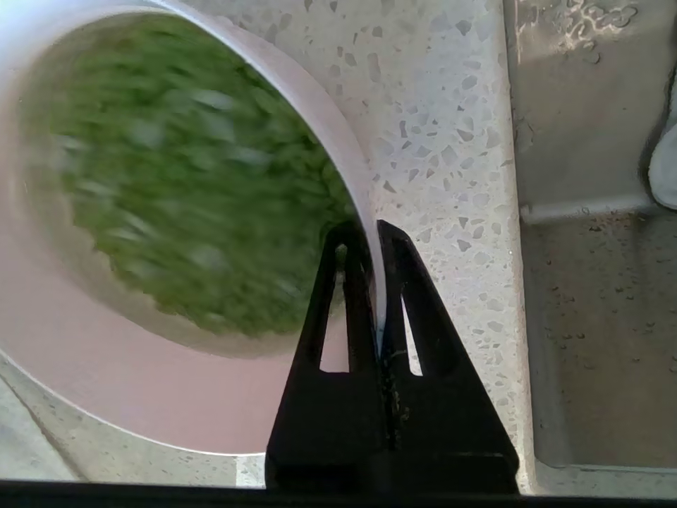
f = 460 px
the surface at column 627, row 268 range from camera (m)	0.29
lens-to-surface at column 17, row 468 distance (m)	0.28
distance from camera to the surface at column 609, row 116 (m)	0.30
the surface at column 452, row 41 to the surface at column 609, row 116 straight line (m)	0.25
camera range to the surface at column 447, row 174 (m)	0.12
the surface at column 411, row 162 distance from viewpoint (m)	0.12
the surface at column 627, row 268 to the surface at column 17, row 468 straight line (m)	0.41
